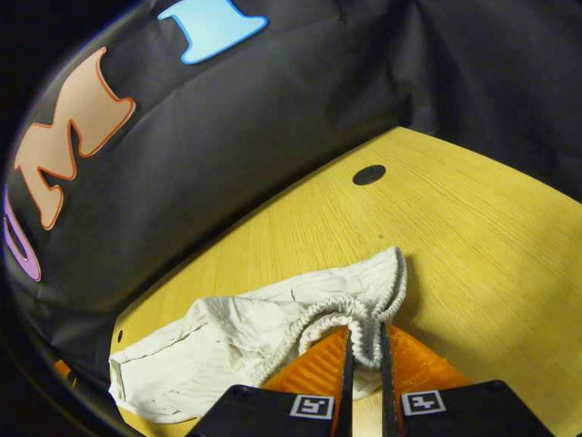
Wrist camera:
For point (445, 172) and point (463, 238), how much farther from the camera is the first, in centimeters? Digits only.
Answer: 8.1
Let me check the distance from point (445, 172) to point (554, 219). (Unit: centimeters) Digits only.
Answer: 16.0
Which of point (400, 187) and point (410, 67) is at the greater distance from the camera?
Answer: point (410, 67)
Is point (554, 219) further back in the scene than point (187, 237)? Write 1 for yes and 0 for no.
Answer: 0
Depth reading at point (517, 286), in centimeters? Digits only.
Answer: 11.1
